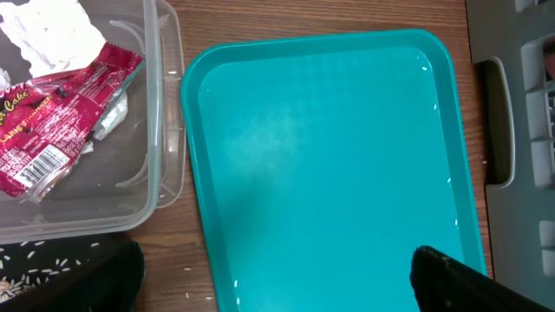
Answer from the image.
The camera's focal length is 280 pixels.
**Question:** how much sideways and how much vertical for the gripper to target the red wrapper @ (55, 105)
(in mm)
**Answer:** 160 to the left, then 17 up

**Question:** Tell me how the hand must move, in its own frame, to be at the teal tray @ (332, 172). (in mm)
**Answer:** 57 to the right, then 74 down, then 188 forward

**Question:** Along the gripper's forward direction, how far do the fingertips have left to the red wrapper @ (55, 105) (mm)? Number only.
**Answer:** 126

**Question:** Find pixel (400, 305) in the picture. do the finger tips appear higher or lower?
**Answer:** higher

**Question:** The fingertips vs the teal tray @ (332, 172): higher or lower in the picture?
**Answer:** lower

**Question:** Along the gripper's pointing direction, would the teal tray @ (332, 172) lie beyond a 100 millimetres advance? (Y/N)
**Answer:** Y

